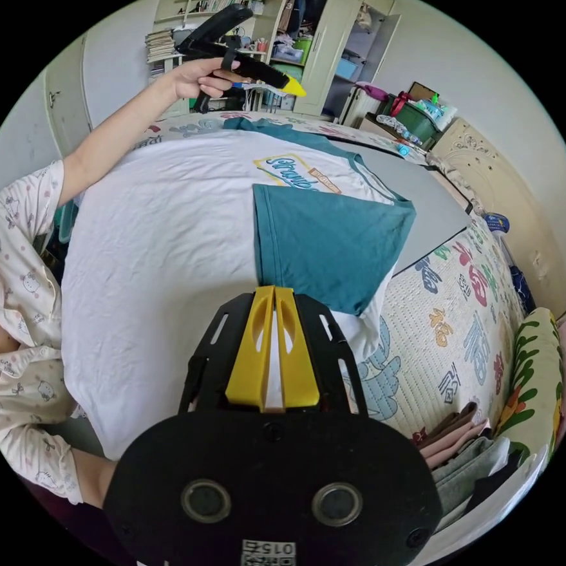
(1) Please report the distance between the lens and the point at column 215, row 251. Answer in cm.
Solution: 26.3 cm.
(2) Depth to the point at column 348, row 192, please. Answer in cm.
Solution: 41.2 cm.
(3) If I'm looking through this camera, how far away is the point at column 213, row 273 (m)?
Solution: 0.248 m.
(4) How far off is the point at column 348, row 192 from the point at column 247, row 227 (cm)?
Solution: 29.0 cm.
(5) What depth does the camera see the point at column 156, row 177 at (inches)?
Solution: 12.3 in.
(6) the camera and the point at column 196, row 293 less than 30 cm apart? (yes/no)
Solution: Yes.
